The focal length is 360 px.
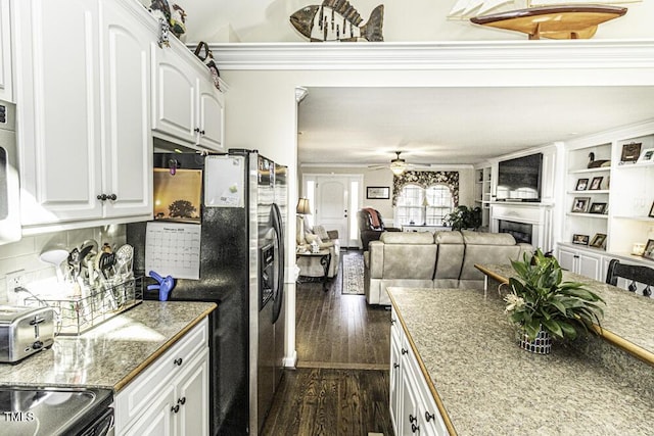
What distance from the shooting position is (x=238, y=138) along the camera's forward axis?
2.99 metres

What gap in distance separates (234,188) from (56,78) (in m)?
0.91

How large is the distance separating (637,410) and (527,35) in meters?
2.79

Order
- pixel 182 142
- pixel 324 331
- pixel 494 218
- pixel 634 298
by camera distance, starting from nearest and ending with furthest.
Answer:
1. pixel 634 298
2. pixel 182 142
3. pixel 324 331
4. pixel 494 218

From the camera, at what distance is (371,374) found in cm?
304

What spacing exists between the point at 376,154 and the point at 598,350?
21.8 ft

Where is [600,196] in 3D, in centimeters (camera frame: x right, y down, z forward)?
(388, -30, 516)

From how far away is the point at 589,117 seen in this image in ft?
13.3

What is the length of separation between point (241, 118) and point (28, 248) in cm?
179

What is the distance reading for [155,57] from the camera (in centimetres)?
188

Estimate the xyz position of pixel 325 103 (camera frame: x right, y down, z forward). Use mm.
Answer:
(-15, -1102, 3498)

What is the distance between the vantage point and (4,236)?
3.61ft

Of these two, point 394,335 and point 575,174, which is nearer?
point 394,335

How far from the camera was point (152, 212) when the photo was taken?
1934 millimetres

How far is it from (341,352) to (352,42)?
271 centimetres

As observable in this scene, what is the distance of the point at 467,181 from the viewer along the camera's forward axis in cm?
982

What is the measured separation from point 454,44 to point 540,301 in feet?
6.89

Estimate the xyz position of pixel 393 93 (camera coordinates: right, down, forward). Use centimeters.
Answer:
(58, -107, 313)

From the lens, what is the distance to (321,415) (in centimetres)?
248

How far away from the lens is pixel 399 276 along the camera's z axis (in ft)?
15.7

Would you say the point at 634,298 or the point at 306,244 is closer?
the point at 634,298

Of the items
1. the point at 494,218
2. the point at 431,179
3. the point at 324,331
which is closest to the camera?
the point at 324,331

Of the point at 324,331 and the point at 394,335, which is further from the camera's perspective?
the point at 324,331
